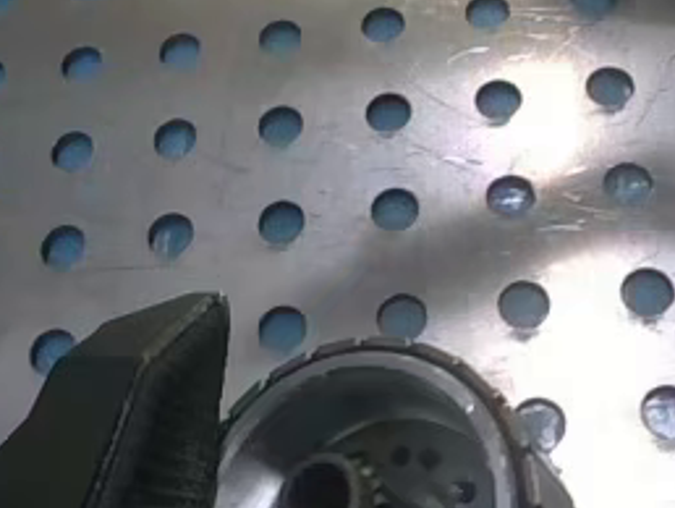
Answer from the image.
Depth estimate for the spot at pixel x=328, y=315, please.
Measured from the camera, the spot at pixel x=328, y=315 is 12.8 centimeters away.

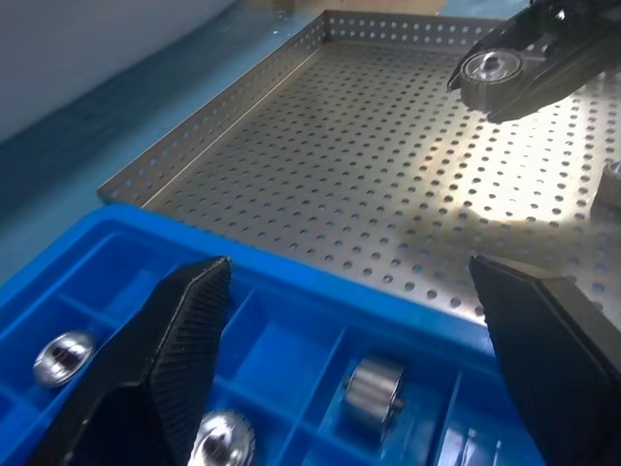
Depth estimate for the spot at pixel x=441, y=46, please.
Measured from the camera, the spot at pixel x=441, y=46 is 46.8 centimeters away.

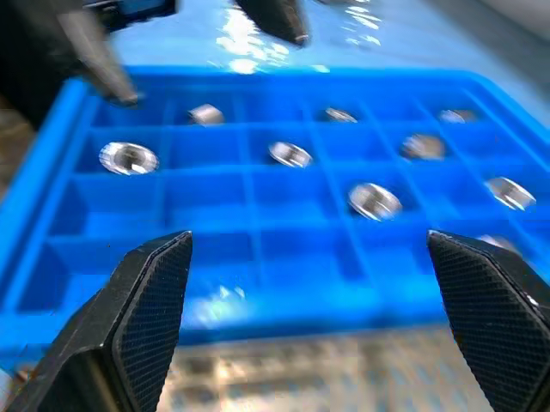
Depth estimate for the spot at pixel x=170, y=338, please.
Measured from the camera, the spot at pixel x=170, y=338 is 8.3 centimeters away.

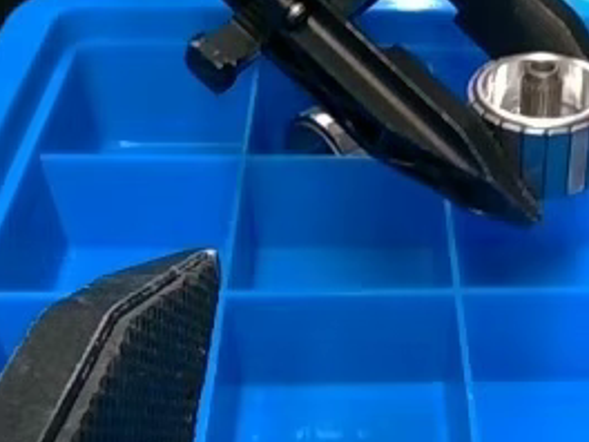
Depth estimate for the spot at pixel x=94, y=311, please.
Measured from the camera, the spot at pixel x=94, y=311 is 8.2 centimeters away.

